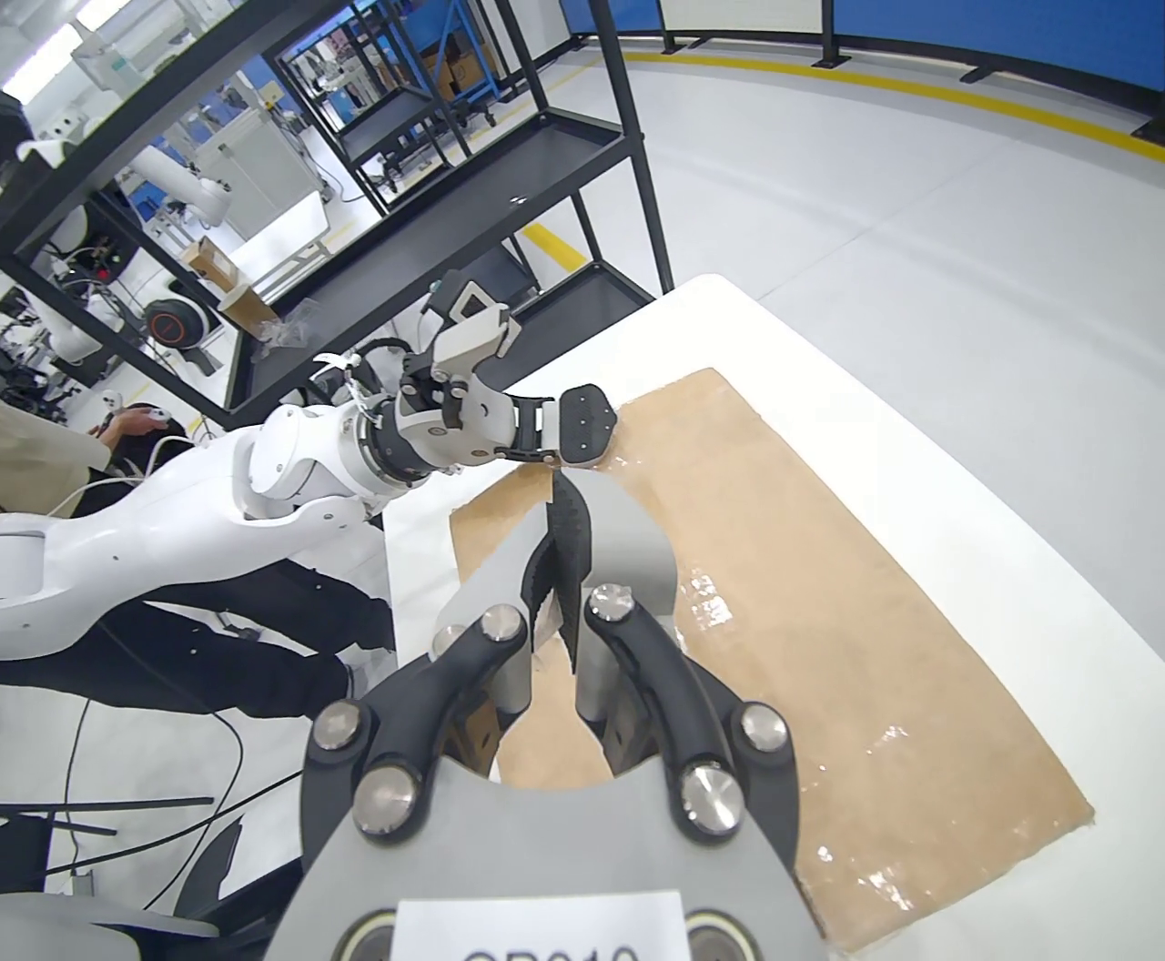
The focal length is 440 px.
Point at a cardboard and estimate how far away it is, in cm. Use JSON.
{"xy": [932, 785], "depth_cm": 16.7}
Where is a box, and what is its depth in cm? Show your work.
Position in the image: (244, 308)
Edges: (228, 292), (262, 324)
Size in pixels = √((262 − 228)² + (324 − 292)²) = 47 px
Physical size ≈ 8.5 cm
Depth = focal length × physical size ÷ size in pixels = 440 × 8.5 ÷ 47 = 79.6 cm
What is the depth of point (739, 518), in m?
0.253
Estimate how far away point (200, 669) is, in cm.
73.3
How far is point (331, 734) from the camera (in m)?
0.067
